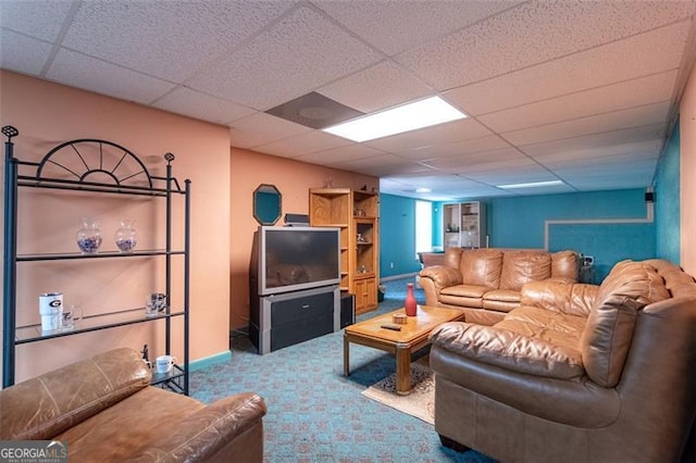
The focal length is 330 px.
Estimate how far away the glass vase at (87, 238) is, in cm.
208.8
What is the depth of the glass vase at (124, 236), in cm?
224.4
